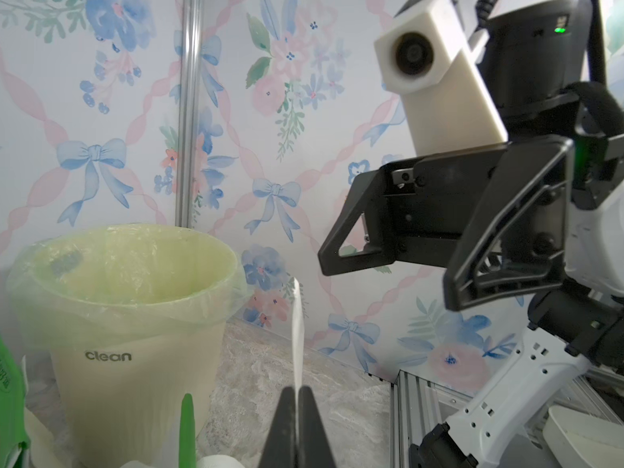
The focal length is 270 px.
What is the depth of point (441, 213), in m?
0.173
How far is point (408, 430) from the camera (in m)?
0.577
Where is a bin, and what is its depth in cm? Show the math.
Location: (128, 346)
Edge pixels: (54, 367), (248, 297)
Span in pixels = sqrt((248 - 54)^2 + (367 - 297)^2) = 206 px
Actual span: about 24.7 cm
Depth = focal length * actual span / span in pixels = 270 * 24.7 / 206 = 32.4 cm
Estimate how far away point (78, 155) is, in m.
0.535
